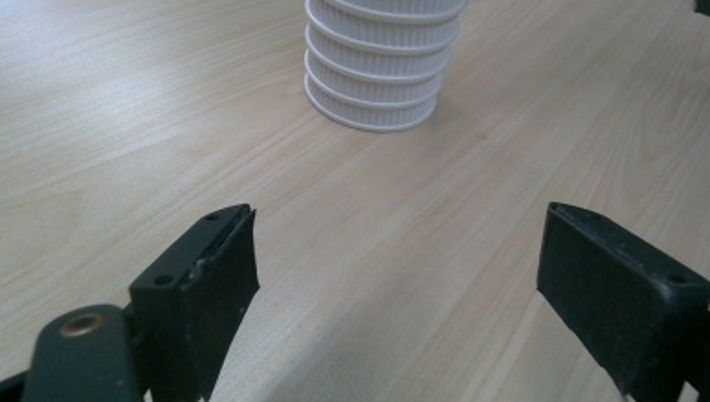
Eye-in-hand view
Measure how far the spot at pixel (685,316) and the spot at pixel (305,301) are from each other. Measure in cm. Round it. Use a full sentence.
The direct distance between the spot at pixel (685,316) and the spot at pixel (305,301) works out to 11 centimetres.

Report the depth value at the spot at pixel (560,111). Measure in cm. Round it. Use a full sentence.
Seen from the camera, the spot at pixel (560,111) lies at a depth of 25 centimetres.

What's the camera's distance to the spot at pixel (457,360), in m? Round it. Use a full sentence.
The camera is separated from the spot at pixel (457,360) by 0.14 metres.

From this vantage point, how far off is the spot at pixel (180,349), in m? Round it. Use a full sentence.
The spot at pixel (180,349) appears at a camera distance of 0.07 metres.

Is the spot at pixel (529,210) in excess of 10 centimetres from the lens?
yes

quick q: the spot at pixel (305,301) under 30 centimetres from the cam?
yes

